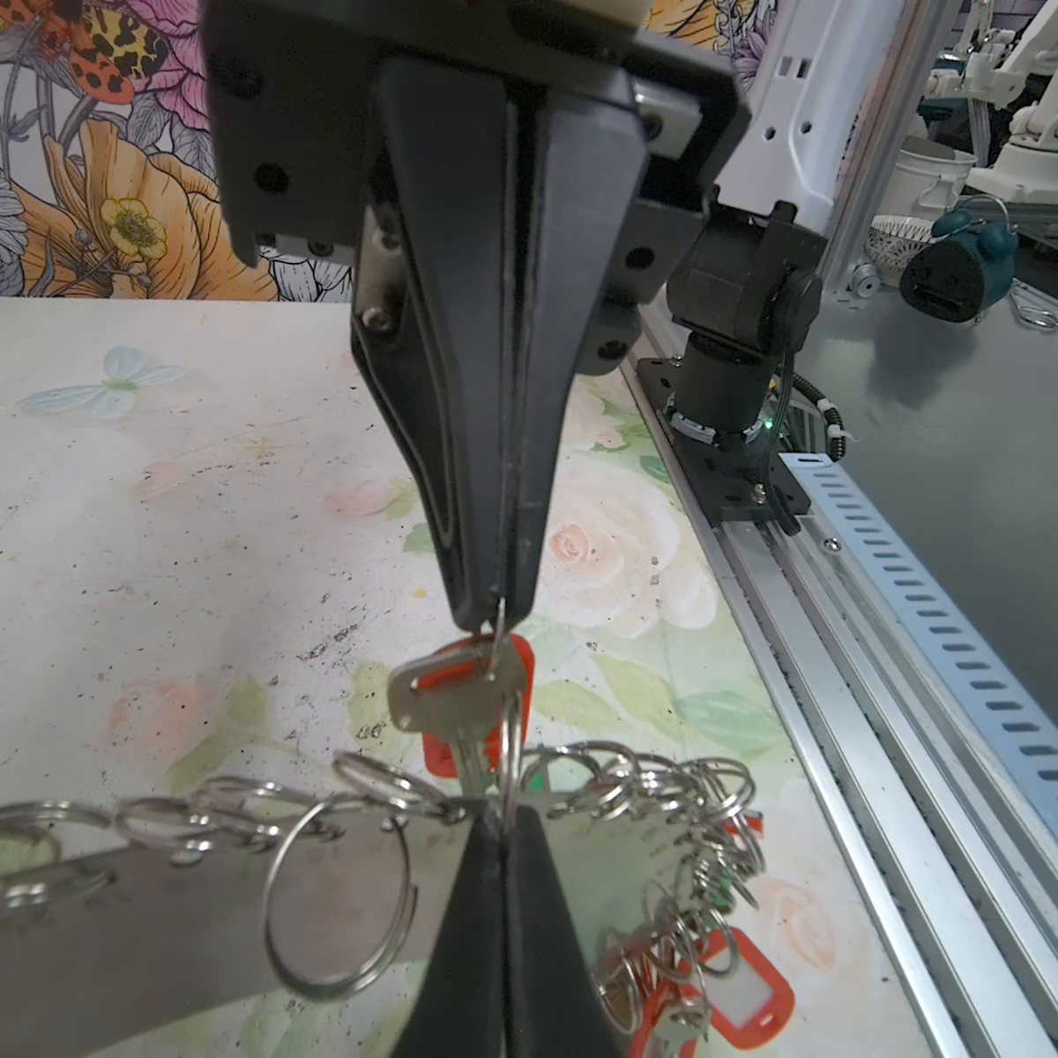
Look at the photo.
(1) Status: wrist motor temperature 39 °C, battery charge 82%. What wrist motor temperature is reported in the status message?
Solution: The reported wrist motor temperature is 39 °C.
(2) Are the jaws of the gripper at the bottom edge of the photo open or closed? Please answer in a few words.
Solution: Closed, or very nearly so.
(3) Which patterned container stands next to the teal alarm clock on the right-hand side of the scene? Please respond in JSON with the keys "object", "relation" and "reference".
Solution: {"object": "white perforated basket", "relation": "next to", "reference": "teal alarm clock"}
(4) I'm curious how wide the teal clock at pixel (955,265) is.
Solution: About 9.2 cm
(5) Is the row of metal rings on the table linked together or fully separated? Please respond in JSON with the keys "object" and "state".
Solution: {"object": "metal rings", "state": "linked together"}
